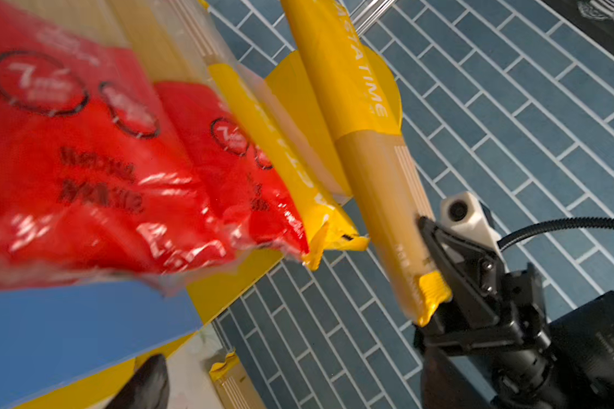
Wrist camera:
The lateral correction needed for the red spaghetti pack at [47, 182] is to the left.
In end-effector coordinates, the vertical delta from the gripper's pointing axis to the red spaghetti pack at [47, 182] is 1.9 inches up.
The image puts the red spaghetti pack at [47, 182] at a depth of 3.0 inches.
